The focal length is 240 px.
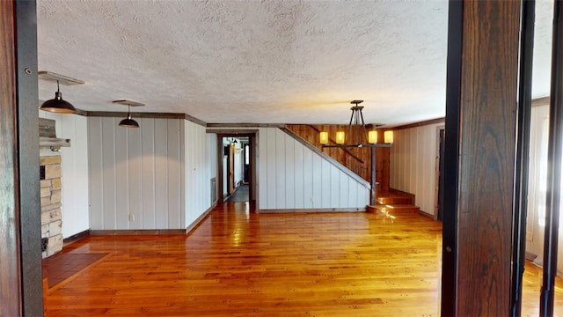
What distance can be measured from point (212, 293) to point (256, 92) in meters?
2.42

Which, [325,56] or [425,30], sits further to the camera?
[325,56]

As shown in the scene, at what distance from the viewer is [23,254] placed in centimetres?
63

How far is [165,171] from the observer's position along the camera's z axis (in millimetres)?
4734

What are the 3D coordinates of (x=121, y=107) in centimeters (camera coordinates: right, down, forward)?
(-272, -86, 416)

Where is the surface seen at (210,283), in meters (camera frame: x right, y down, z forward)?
(-0.84, 1.49, 2.89)

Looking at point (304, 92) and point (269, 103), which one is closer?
point (304, 92)

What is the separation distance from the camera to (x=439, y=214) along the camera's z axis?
5574mm

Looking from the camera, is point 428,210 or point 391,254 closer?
point 391,254

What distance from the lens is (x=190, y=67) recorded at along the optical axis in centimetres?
217

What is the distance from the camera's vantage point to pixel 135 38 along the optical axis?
163 centimetres

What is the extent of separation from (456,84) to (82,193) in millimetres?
5639

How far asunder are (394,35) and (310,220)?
15.2 feet

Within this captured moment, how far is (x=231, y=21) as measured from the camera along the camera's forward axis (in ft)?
4.75

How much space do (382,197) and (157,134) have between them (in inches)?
222

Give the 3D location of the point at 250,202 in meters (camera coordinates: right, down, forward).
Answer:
(-0.93, 1.32, 7.27)

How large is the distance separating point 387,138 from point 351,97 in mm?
861

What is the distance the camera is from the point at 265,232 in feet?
15.9

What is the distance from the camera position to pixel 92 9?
131cm

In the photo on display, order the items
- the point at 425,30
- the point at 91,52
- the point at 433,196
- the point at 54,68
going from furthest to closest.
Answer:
the point at 433,196
the point at 54,68
the point at 91,52
the point at 425,30

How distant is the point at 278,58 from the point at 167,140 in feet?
11.5

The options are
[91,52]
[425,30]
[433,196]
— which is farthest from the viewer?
[433,196]

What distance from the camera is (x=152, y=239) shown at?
446 centimetres
